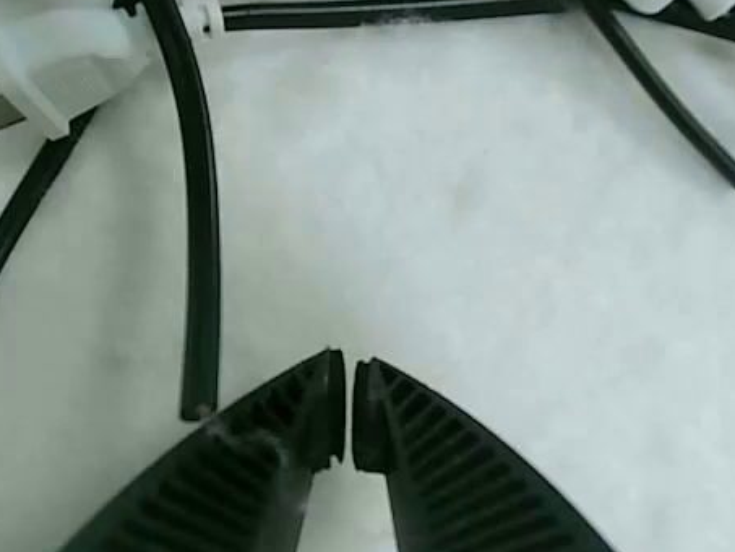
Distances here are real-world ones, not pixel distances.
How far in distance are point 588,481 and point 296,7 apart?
0.106 m

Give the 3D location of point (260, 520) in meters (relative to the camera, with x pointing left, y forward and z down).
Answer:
(0.013, 0.093, 0.031)

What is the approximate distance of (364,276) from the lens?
0.142 meters

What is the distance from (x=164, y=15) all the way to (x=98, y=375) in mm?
68

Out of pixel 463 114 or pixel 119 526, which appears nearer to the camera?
pixel 119 526

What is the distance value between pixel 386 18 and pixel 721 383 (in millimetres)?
94

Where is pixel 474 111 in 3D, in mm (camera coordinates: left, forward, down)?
(-21, 144, -32)

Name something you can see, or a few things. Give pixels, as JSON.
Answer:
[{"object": "cord", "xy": [192, 190]}]

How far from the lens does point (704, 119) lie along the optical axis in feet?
0.464

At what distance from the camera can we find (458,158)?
0.144m

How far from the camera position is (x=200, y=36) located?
0.142 m

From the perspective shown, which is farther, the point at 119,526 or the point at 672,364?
the point at 672,364

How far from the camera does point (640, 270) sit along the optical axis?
0.140 meters

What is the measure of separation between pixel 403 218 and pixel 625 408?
2.17 inches

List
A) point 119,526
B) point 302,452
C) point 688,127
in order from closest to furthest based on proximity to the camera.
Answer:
point 119,526 → point 302,452 → point 688,127

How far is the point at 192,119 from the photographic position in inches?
5.06

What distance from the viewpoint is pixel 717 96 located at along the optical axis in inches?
5.47

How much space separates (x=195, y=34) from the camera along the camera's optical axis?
0.142 meters
